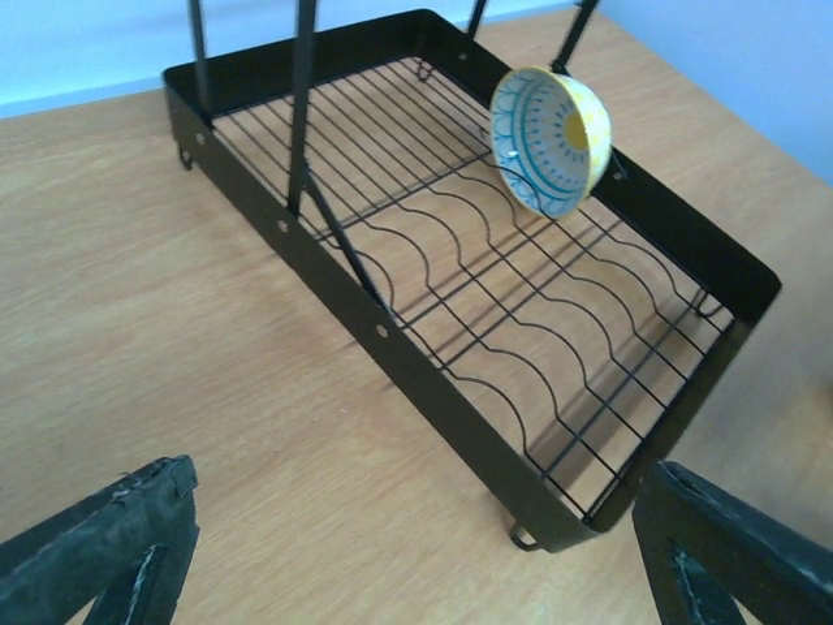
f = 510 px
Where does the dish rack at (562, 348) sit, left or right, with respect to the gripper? Right
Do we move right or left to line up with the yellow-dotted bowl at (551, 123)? Right
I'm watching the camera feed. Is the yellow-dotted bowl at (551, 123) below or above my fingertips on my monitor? Above
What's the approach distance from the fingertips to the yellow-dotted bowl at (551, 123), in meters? Approx. 0.398 meters
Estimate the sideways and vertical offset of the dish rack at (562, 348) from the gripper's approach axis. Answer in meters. 0.110 meters right, then 0.125 meters down
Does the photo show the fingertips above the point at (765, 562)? Yes
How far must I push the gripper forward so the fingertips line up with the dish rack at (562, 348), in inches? Approx. 10.5 inches
